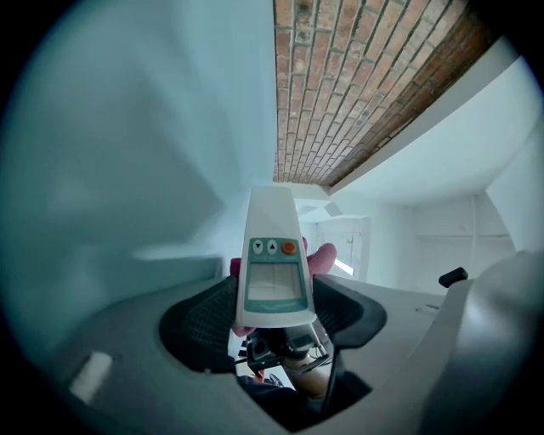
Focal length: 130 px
How much is the distance from the orange button at (289, 247) to the point at (307, 204) (inches)? Number only.
Answer: 68.3
In this image, is the point at (251, 282) over 2 inches away from the camera? Reply YES or NO.
Answer: YES
how far between the point at (240, 279) and the point at (251, 282)
Use inches. Number only.
Answer: 0.3
Depth reading at the orange button at (289, 247) (inches)? Number only.
Answer: 3.8
Next, the distance between the point at (279, 148) and the point at (348, 108). Use inches. Number only.
Answer: 20.0
How far into the scene is the point at (240, 279), counting from the camera (inches)? Number only.
Answer: 3.3
I want the depth gap: how far behind the point at (286, 283) is the point at (348, 108) (inches)? Number only.
Answer: 13.9
